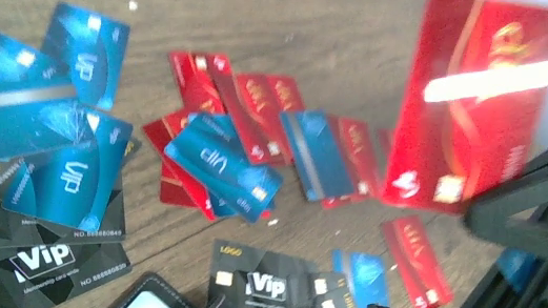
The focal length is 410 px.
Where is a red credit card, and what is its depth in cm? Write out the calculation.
Location: (474, 100)
Edge pixels: (406, 89), (538, 121)
Apparent span = sqrt((538 - 406)^2 + (121 - 89)^2) = 136 px
Real span: about 5.1 cm
Distance = focal length * real span / apparent span = 410 * 5.1 / 136 = 15.4 cm
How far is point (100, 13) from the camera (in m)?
0.32
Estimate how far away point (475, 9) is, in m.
0.15
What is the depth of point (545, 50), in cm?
14.9
